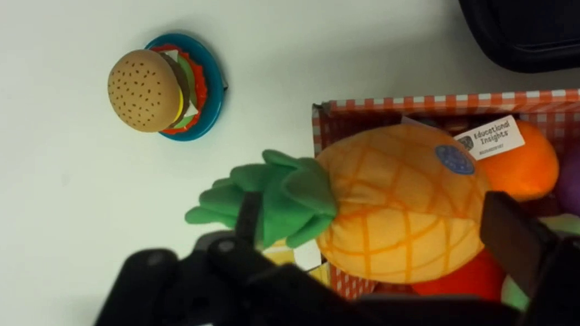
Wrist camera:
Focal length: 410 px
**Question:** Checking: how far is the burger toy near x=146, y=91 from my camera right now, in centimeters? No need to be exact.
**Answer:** 32

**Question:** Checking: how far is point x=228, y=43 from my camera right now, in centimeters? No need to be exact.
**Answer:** 35

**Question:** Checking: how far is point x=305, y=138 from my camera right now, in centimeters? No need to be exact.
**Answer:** 34

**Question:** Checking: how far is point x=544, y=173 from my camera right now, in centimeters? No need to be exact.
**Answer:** 25

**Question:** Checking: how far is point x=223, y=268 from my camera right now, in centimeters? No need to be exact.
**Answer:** 11

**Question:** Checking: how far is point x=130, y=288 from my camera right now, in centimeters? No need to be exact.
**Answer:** 10

